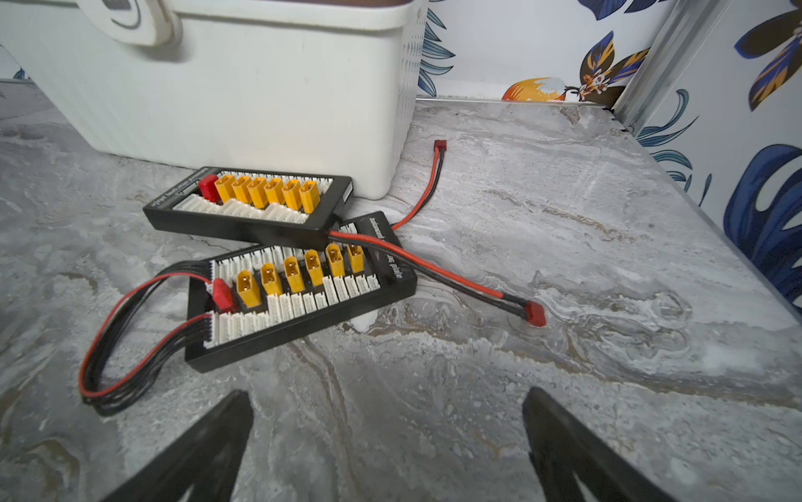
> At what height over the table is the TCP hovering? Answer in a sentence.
I'd estimate 2.5 inches.
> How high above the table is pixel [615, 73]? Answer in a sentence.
Its height is 0.9 inches.
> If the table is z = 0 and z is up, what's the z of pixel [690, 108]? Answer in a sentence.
Its height is 0.9 inches.
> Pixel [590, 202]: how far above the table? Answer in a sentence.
It's 0.0 inches up.
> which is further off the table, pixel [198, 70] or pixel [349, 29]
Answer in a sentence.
Pixel [349, 29] is higher.
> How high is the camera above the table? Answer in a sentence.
The camera is at 6.6 inches.
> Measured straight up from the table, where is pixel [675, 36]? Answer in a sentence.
It's 2.9 inches up.
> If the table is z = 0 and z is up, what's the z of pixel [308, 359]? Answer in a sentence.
Its height is 0.0 inches.
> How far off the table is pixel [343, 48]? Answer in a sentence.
Its height is 4.5 inches.
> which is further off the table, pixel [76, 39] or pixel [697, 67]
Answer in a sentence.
It's pixel [76, 39].
